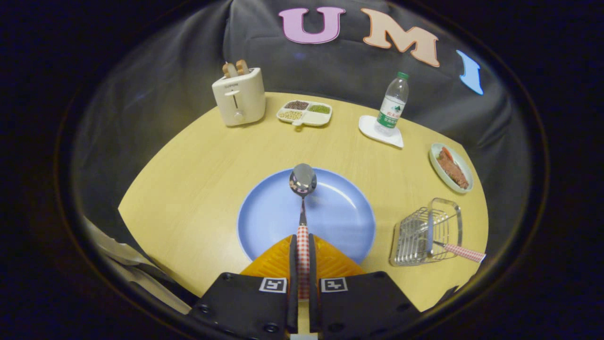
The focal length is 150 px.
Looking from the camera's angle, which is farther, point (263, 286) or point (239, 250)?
point (239, 250)

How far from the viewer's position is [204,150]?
337 millimetres

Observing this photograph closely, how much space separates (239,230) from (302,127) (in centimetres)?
32.9

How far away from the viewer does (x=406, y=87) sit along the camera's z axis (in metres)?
0.266

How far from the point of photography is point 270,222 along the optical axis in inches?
9.18

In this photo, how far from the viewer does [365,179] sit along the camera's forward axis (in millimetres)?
302

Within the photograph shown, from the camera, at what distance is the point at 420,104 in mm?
439

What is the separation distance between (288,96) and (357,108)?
281mm

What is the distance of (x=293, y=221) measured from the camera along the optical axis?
0.238m

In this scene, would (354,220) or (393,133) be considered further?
(393,133)

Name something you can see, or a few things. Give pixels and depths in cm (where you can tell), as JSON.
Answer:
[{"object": "fork", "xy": [453, 249]}, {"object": "blue plate", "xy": [344, 212], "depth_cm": 24.9}, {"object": "counter", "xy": [198, 179], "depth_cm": 28.1}, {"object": "wire cutlery holder", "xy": [424, 233]}, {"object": "spoon", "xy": [302, 189], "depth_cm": 20.6}]

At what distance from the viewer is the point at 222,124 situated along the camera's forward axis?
16.30 inches

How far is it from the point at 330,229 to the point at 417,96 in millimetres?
656

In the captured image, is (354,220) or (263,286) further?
(354,220)

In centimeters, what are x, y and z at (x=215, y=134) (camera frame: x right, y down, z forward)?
(-26.1, -13.9, 38.1)

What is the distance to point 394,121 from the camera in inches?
13.97

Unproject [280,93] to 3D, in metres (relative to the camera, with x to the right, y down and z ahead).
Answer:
(-0.105, -0.405, 0.571)

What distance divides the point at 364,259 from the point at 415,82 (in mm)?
685
